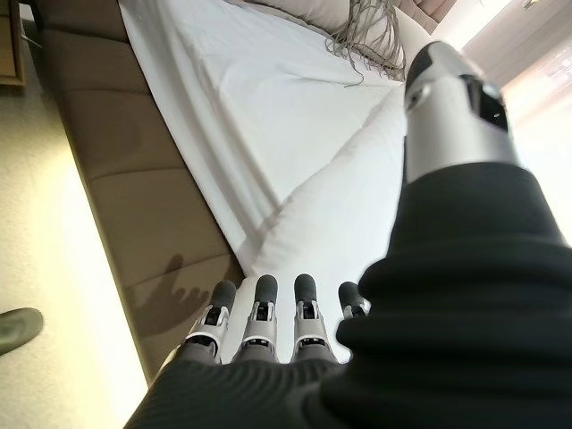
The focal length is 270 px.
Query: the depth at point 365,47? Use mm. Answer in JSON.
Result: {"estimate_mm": 1062}
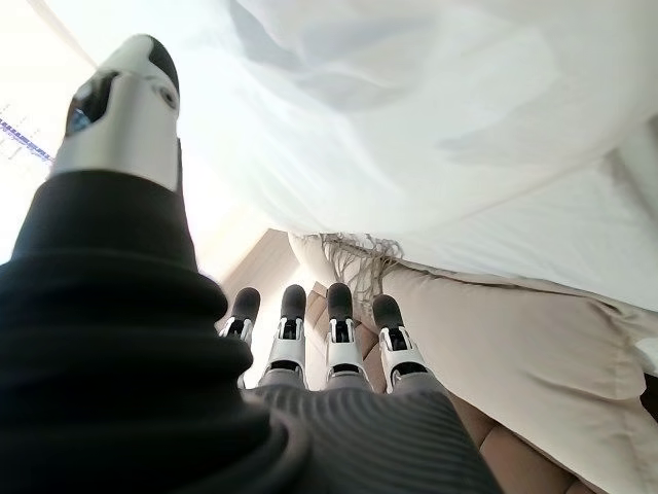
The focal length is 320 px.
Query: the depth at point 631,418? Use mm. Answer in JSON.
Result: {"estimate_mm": 494}
